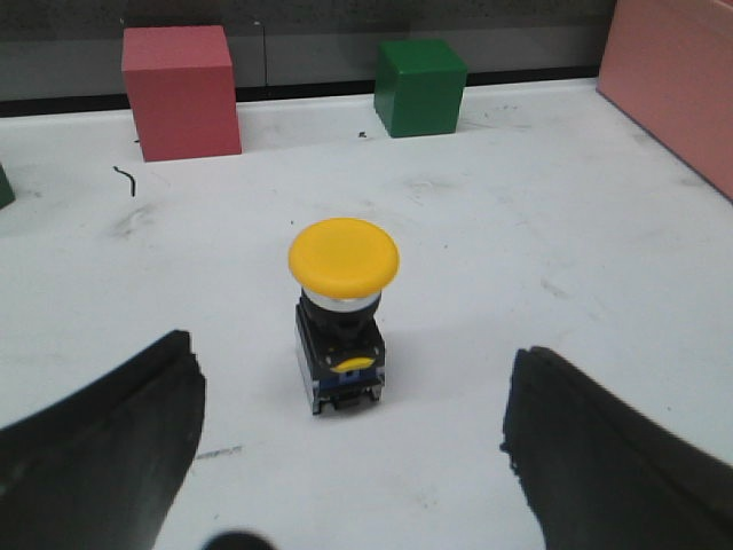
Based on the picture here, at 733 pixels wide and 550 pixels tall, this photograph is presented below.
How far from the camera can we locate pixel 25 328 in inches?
9.76

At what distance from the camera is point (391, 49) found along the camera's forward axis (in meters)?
0.380

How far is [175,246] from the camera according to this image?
0.293m

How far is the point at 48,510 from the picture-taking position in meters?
0.066

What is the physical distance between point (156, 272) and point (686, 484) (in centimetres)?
25.5

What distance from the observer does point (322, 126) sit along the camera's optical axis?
395 millimetres

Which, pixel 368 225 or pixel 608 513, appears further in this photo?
pixel 368 225

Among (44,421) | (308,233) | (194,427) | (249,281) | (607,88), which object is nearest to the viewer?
(44,421)

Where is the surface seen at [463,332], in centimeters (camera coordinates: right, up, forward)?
(4.5, -3.9, 26.3)

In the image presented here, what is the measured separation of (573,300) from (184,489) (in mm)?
197

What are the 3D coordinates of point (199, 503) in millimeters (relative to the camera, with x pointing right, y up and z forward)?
(-58, -88, 197)

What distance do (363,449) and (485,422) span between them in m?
0.051

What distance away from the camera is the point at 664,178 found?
0.375 m

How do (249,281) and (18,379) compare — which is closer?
(18,379)

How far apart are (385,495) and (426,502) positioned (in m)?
0.015

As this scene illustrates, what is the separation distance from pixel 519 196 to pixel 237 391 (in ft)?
0.686

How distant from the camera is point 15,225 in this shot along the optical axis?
29.7cm

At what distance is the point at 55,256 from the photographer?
282 millimetres

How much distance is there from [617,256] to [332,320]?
0.192 meters

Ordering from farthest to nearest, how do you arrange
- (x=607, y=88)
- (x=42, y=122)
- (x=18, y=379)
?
(x=607, y=88) > (x=42, y=122) > (x=18, y=379)

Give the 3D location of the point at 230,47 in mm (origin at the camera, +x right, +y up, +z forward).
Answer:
(-94, 140, 391)

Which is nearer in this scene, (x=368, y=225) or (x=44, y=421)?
(x=44, y=421)

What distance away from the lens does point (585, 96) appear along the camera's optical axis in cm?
45.4
